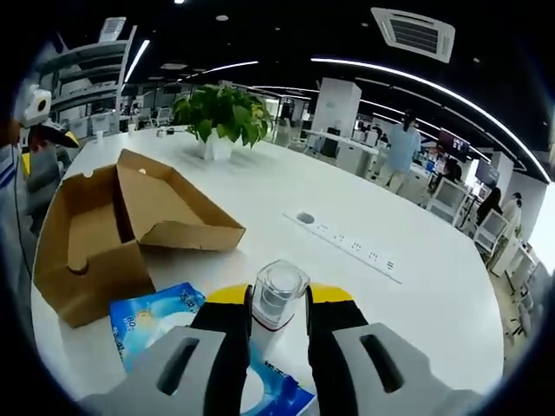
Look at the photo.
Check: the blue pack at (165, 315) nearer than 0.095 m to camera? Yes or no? No
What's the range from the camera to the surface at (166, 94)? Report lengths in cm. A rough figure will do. 466 cm.
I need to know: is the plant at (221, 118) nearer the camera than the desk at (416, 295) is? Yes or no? No
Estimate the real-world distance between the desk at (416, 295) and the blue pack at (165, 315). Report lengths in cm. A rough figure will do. I'd say 38 cm.
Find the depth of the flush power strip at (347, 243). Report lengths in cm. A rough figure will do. 35 cm or so.
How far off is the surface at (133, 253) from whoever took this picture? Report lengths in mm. Close to 133 mm.
